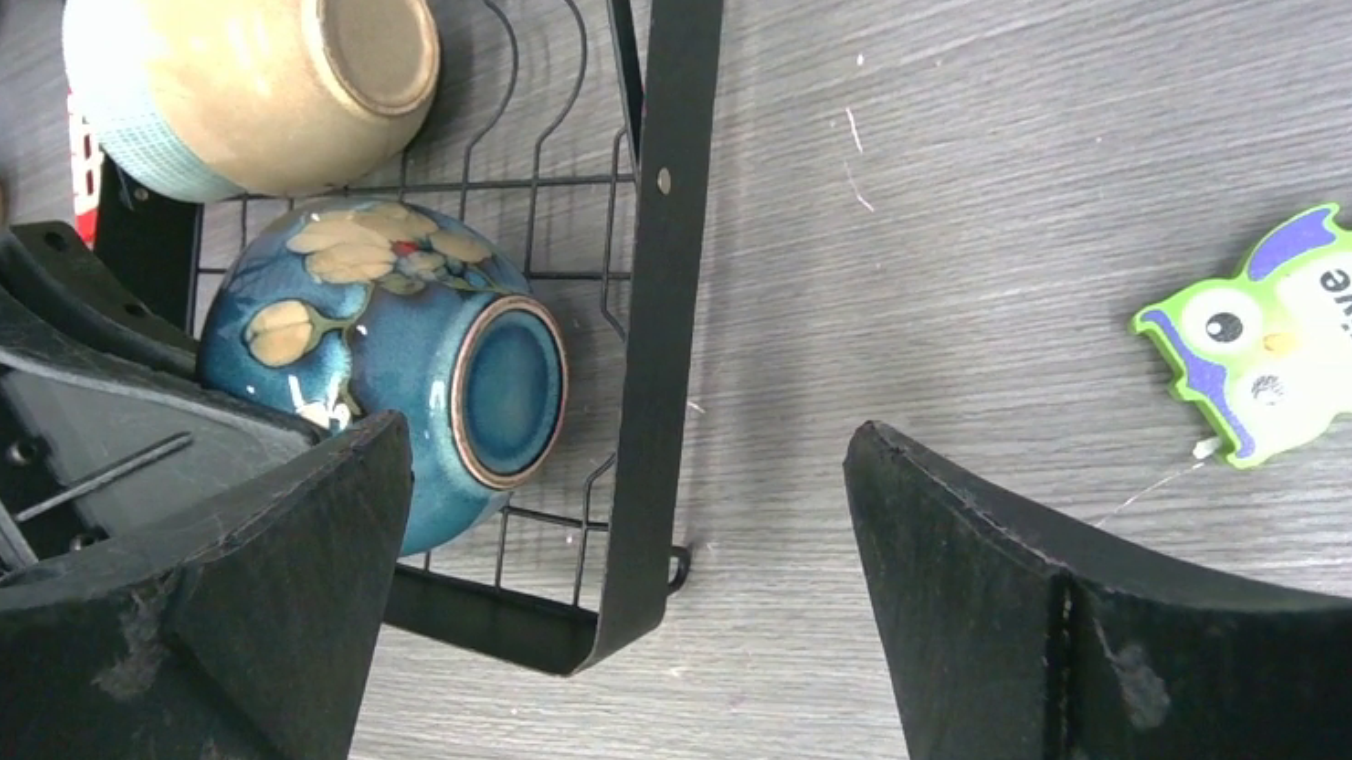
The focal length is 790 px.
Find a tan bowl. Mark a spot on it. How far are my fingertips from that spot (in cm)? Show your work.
Where the fingertips would meet: at (626, 438), depth ≈ 14.9 cm
Tan bowl: at (289, 17), depth ≈ 27.1 cm
Ahead = object depth − fingertip depth = 27.1 − 14.9 = 12.2 cm
Right of the fingertips ≈ -11.9 cm
Down from the fingertips ≈ -13.0 cm
Straight-line distance = √(ahead² + right² + down²) = √(12.2² + (-11.9)² + (-13.0)²) = 21.4 cm
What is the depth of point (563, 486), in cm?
31.9
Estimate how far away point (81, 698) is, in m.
0.062
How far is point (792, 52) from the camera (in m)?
0.286
